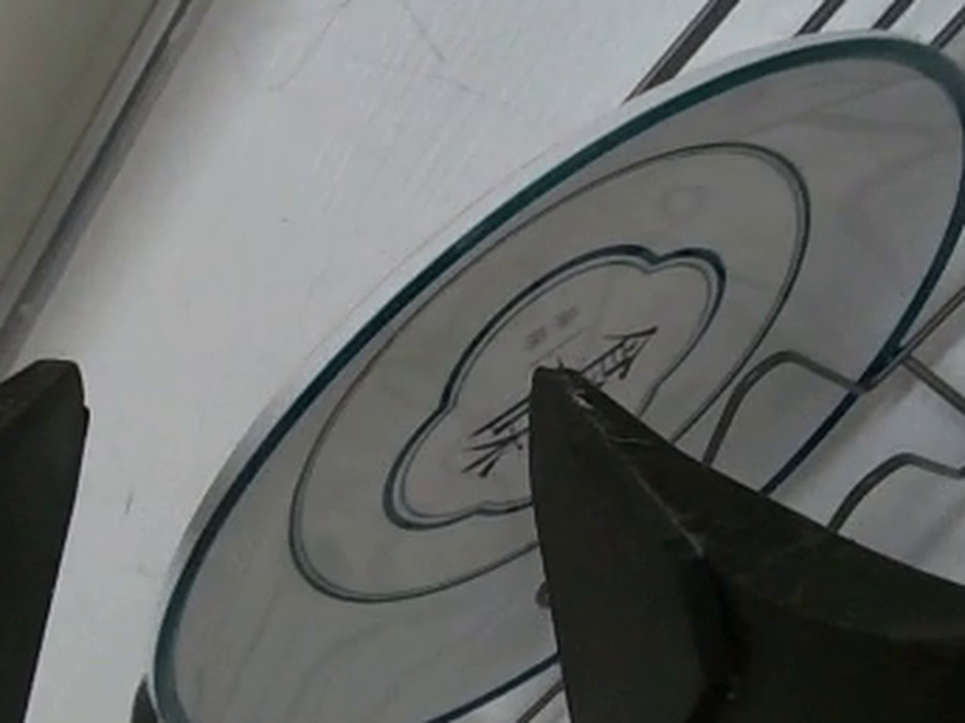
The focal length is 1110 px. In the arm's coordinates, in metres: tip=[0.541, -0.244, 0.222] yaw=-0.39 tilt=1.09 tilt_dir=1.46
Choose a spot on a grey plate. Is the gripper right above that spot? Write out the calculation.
Grey plate: pixel (614, 291)
Where the gripper would land: (326, 394)
Offset right in the picture ≈ 0.020 m
Offset up in the picture ≈ 0.021 m
Picture right, in the arm's axes = (cos(yaw), sin(yaw)) = (cos(-0.39), sin(-0.39)) = (0.925, -0.380)
Picture up, in the arm's axes = (-sin(yaw), cos(yaw)) = (0.380, 0.925)
Move = offset right × picture right + offset up × picture up = 0.020 × (0.925, -0.380) + 0.021 × (0.380, 0.925) = (0.026, 0.012) m
Goal = tip + move = (0.541, -0.244) + (0.026, 0.012) = (0.567, -0.232) m
Length of the move = √(0.026² + 0.012²) = 0.029 m
Lined up (within 0.02 m)? 0.029 ≥ 0.02, so no
